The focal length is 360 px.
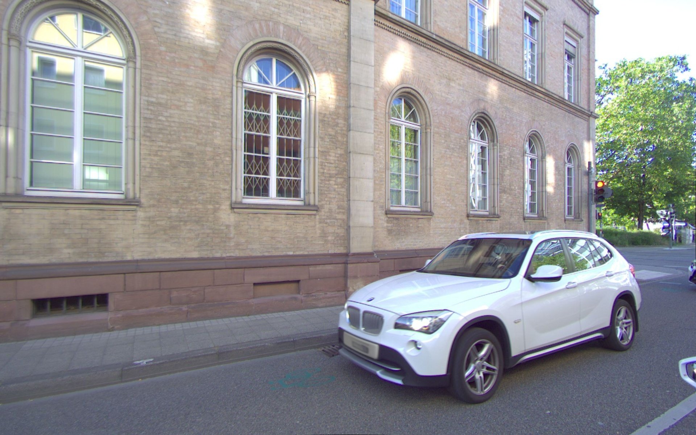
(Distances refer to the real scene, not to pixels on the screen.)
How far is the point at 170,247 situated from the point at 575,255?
224 inches

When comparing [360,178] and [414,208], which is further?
[414,208]

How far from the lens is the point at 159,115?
5.42m

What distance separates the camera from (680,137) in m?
27.4

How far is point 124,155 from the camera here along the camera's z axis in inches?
207

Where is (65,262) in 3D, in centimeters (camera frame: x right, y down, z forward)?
(-393, 56, 492)

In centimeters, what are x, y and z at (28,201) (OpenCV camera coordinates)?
(-426, -24, 471)

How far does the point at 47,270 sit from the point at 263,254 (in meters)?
2.90

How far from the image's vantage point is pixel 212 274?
5693 millimetres

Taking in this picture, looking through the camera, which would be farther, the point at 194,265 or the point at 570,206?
the point at 570,206

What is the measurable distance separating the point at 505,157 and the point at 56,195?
10.8 m

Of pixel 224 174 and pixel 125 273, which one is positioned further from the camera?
pixel 224 174

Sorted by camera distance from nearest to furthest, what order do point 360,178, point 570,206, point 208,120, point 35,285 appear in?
point 35,285 < point 208,120 < point 360,178 < point 570,206

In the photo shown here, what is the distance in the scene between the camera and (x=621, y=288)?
467cm

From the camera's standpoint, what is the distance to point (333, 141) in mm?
6842

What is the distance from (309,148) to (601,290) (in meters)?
4.93

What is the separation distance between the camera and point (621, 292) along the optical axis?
4689mm

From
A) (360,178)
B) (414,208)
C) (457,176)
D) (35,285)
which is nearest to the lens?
(35,285)

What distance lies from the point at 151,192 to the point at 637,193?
46.1 metres

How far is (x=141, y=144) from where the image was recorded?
5311mm

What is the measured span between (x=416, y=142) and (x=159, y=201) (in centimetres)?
589

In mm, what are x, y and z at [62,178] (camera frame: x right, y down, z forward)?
(-4332, -598, 5373)

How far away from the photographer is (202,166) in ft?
18.7
